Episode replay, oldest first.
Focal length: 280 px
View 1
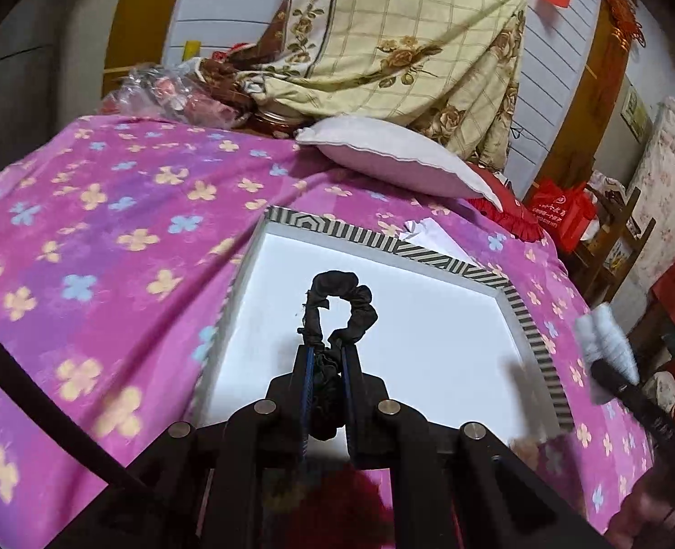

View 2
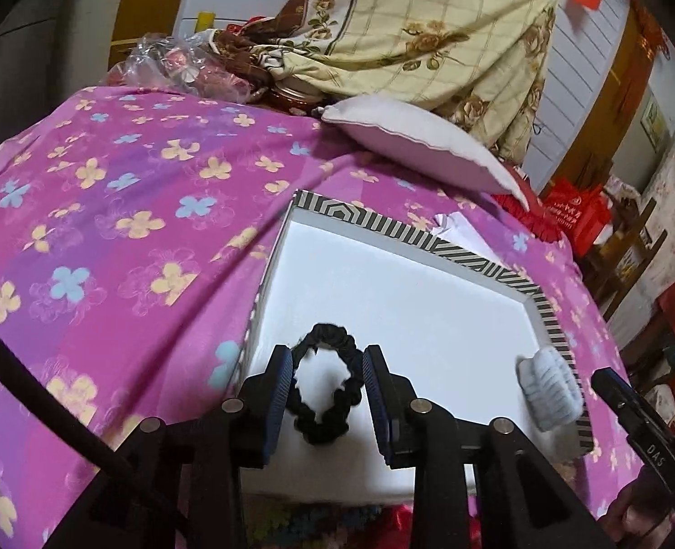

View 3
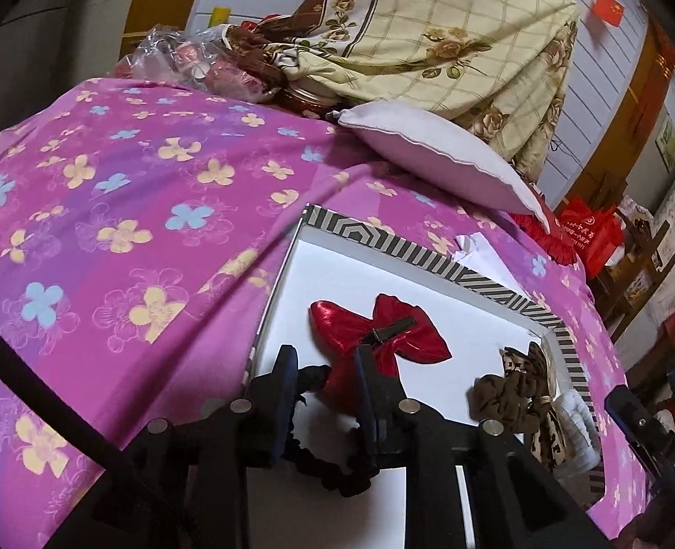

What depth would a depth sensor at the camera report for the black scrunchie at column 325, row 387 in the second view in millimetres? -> 160 millimetres
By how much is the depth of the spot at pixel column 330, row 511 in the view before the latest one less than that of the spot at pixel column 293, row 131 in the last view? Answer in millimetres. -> 302 millimetres
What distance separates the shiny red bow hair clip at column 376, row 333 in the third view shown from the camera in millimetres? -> 159 millimetres
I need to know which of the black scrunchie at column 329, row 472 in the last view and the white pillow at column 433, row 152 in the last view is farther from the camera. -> The white pillow
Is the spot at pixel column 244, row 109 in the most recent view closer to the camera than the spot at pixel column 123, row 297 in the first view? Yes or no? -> No
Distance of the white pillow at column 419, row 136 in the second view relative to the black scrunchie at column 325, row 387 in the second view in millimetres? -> 375 millimetres
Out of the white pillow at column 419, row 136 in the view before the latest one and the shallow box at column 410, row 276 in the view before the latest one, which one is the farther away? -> The white pillow
